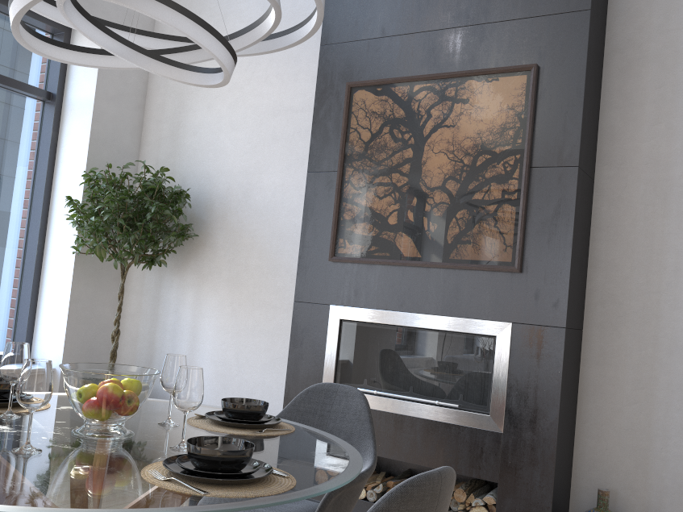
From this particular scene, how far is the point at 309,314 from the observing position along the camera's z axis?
12.9 ft

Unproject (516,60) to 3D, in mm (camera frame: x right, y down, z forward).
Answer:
(845, -943, 3467)

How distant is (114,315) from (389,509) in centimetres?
420

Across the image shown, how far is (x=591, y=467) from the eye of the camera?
3.38m

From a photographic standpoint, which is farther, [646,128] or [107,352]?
[107,352]

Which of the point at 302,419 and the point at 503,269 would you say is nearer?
the point at 302,419

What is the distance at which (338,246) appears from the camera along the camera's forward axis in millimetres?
3863

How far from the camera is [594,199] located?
351 cm

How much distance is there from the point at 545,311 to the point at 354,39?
6.04 ft

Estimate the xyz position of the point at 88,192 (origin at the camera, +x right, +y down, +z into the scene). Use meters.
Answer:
(-1.59, -0.40, 4.49)

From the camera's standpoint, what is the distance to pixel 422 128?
3673 millimetres

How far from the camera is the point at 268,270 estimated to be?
4.52 m

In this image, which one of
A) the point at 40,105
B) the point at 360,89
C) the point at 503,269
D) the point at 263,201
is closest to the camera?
the point at 503,269

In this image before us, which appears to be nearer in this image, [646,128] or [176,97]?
[646,128]

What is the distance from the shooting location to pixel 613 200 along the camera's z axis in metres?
3.47

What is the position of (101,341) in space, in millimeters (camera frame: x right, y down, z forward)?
(-1699, 604, 5039)

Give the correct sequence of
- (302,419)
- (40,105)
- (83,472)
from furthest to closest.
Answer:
(40,105)
(302,419)
(83,472)

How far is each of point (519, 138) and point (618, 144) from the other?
1.66ft

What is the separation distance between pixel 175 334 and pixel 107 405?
9.83 feet

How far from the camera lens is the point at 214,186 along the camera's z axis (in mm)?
4839

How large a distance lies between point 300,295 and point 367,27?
1.53 m

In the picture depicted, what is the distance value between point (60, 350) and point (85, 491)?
363cm

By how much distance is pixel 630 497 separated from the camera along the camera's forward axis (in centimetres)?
327
